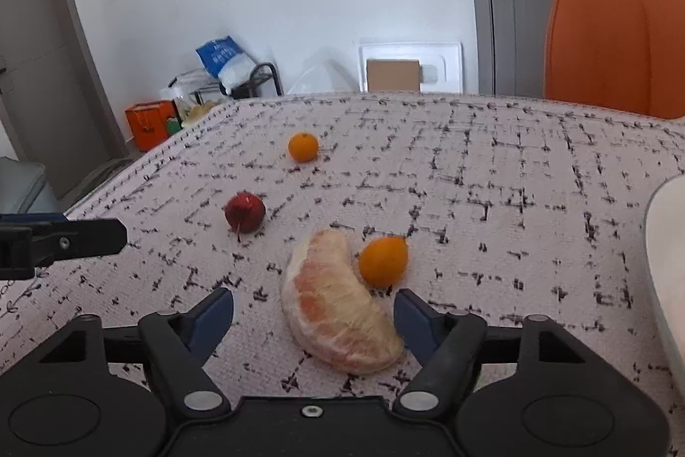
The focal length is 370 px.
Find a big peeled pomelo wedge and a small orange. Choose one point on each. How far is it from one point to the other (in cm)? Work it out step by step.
Big peeled pomelo wedge: pixel (338, 309), depth ≈ 15.5 cm
Small orange: pixel (383, 261), depth ≈ 17.4 cm
Gap in the image plane ≈ 2.9 cm
Depth gap = 17.4 − 15.5 = 1.9 cm
Total distance = √(gap in the image plane² + depth gap²) = √(2.9² + 1.9²) = 3.5 cm
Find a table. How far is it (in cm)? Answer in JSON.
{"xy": [498, 187], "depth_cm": 22.2}
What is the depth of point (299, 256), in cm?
18.7
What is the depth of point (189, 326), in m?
0.095
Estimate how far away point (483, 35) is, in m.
1.274
